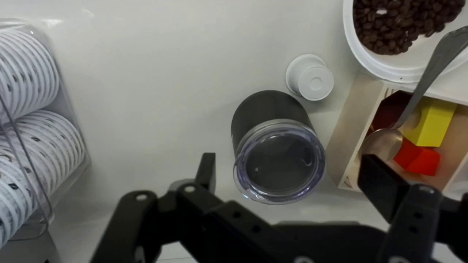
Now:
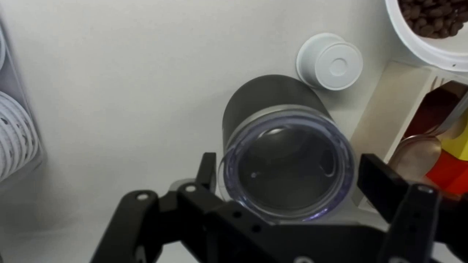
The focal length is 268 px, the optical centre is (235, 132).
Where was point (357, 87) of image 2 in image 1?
[334, 93]
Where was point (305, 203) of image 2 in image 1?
[294, 185]
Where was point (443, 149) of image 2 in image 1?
[405, 138]
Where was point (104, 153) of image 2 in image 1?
[137, 156]
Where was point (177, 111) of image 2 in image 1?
[194, 120]
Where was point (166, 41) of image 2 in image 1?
[183, 67]
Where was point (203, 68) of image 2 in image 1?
[212, 86]
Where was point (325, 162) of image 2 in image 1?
[306, 156]
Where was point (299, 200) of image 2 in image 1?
[290, 184]
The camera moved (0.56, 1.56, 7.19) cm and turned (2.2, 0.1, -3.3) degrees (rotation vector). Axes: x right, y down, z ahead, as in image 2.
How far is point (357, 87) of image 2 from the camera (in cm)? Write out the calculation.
In image 1: (334, 93)
Lens distortion: small
Corrected for the turn = (334, 93) rotated by (-2.2, -0.1, 3.3) degrees = (335, 109)
Parallax in x = 335 - 357 = -22 px
Pixels from centre = 335 - 235 = 100 px
Depth = (focal length * move right - pixels from centre * move ahead) / parallax = (268 * 0.56 - 100 * 7.19) / (-22) = (150.08 - 719) / (-22) = -568.92 / (-22) = 25.9 cm
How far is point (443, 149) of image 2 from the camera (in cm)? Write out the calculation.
In image 1: (405, 138)
Lens distortion: small
Corrected for the turn = (405, 138) rotated by (-2.2, -0.1, 3.3) degrees = (404, 158)
Parallax in x = 404 - 443 = -39 px
Pixels from centre = 404 - 235 = 169 px
Depth = (focal length * move right - pixels from centre * move ahead) / parallax = (268 * 0.56 - 169 * 7.19) / (-39) = (150.08 - 1215.11) / (-39) = -1065.03 / (-39) = 27.3 cm
